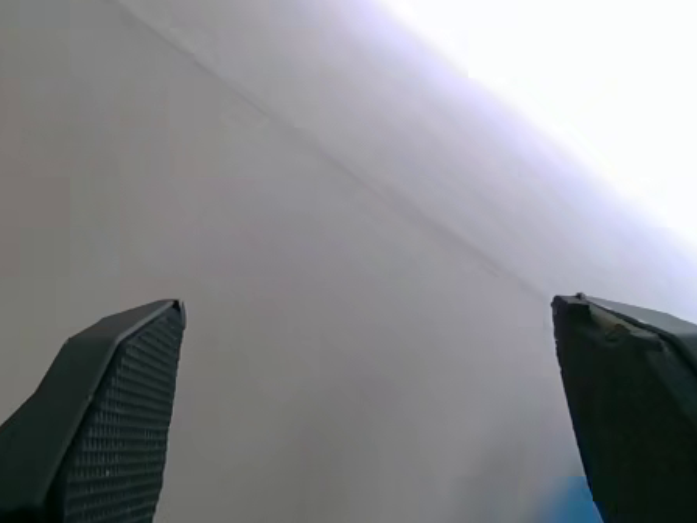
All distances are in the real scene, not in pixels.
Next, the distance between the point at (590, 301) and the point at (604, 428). 18 millimetres
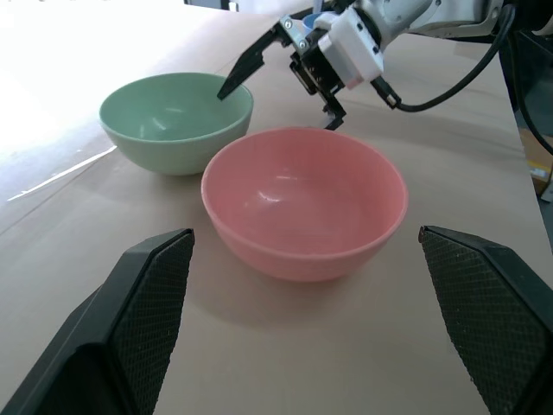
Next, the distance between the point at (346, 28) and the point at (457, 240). 209 millimetres
